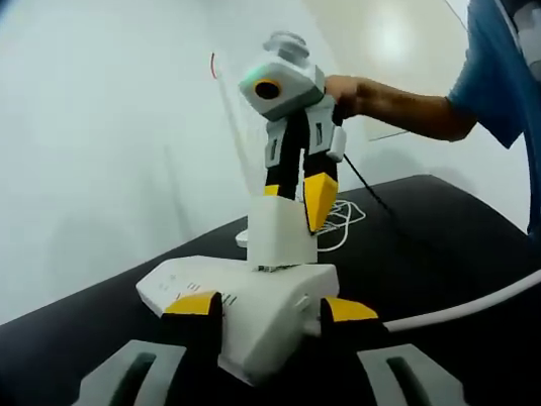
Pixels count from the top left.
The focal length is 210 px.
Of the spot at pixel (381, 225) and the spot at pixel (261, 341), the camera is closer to the spot at pixel (261, 341).
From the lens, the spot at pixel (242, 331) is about 0.09 m away.
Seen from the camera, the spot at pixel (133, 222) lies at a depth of 0.48 m.
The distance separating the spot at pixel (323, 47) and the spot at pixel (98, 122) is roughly 0.77 m.
